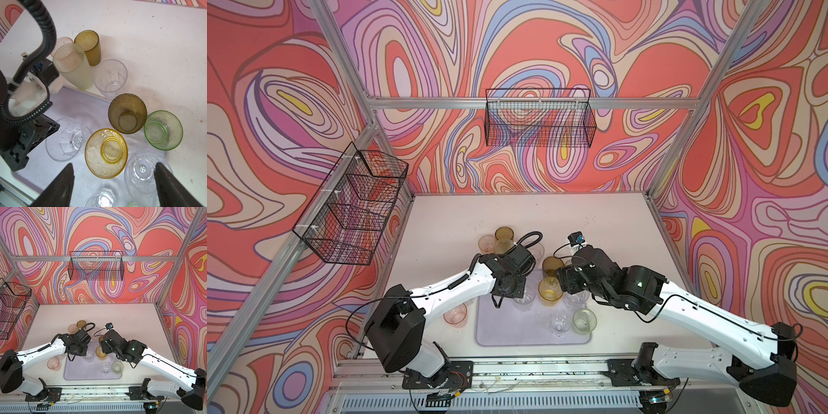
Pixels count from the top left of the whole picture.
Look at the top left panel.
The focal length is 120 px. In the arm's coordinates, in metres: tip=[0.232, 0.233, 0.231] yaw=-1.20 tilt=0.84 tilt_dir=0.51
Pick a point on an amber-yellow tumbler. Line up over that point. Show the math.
Amber-yellow tumbler: pixel (106, 153)
Where the gripper would land: (123, 156)
Offset right in the picture ≈ -0.044 m
Offset up in the picture ≈ 0.006 m
Picture right, in the arm's axes = (cos(yaw), sin(yaw)) = (cos(-1.20), sin(-1.20)) = (0.362, -0.932)
Picture up, in the arm's axes = (-sin(yaw), cos(yaw)) = (0.932, 0.362)
Move = offset right * picture right + offset up * picture up = -0.044 * (0.362, -0.932) + 0.006 * (0.932, 0.362) = (-0.010, 0.043) m
Goal = tip + move = (0.232, 0.233) + (-0.010, 0.043) = (0.222, 0.276) m
Distance to move = sqrt((-0.010)^2 + 0.043^2) = 0.044 m
Lined up before the move (within 0.02 m)? 0.044 >= 0.02, so no
